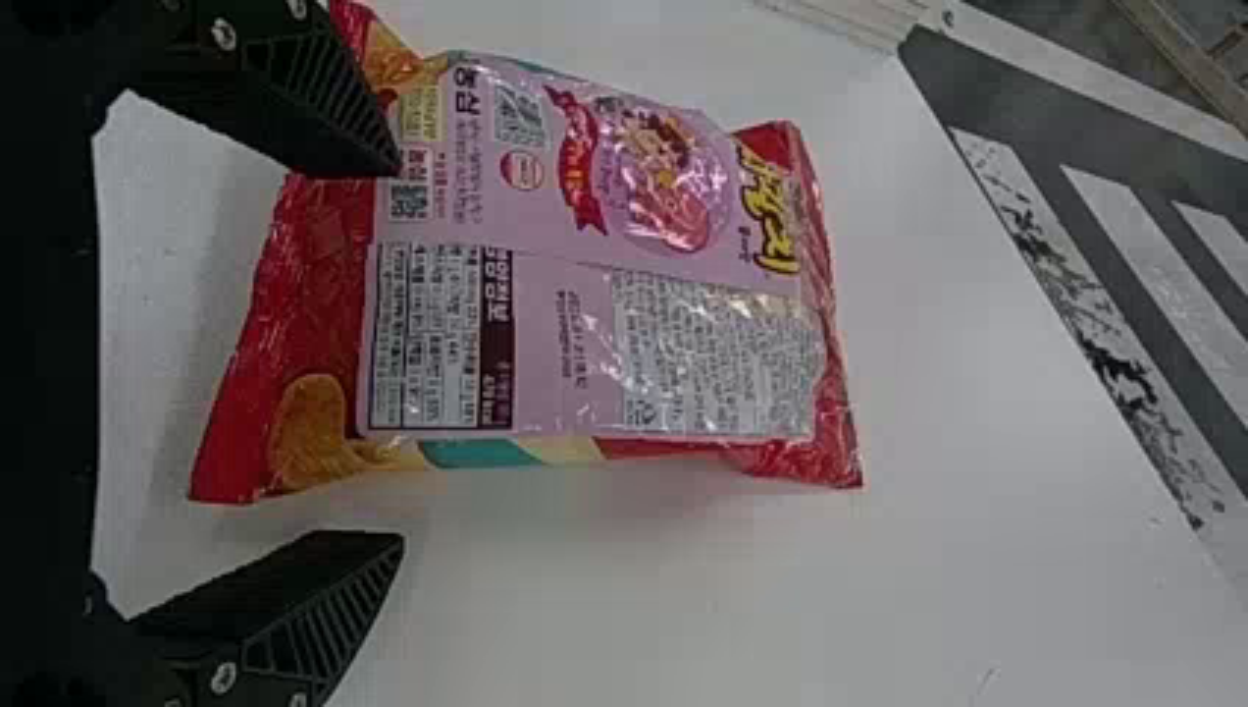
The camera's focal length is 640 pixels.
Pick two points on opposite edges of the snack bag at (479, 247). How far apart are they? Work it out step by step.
Actual size ≈ 22.2 cm
Edges: (262, 254), (824, 237)
Size in the image = √((824 - 262)² + (254 - 237)²) = 562 px
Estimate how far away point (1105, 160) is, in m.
3.19
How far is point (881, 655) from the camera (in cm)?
24.0
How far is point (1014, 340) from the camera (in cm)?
40.2
